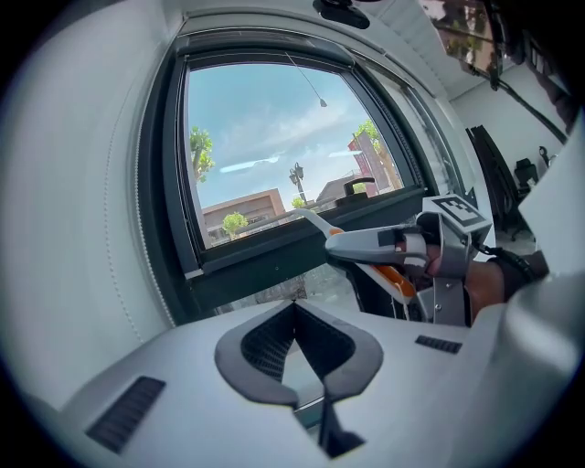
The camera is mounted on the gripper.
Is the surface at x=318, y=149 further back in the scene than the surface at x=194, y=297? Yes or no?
Yes.
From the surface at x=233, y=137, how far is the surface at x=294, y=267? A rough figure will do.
0.41 m.
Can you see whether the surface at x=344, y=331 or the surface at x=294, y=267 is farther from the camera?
The surface at x=294, y=267.
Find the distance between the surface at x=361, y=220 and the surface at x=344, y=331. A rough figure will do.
0.30 m.
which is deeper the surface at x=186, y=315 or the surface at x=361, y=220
The surface at x=361, y=220.
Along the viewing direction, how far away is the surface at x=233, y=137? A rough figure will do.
0.35 m.
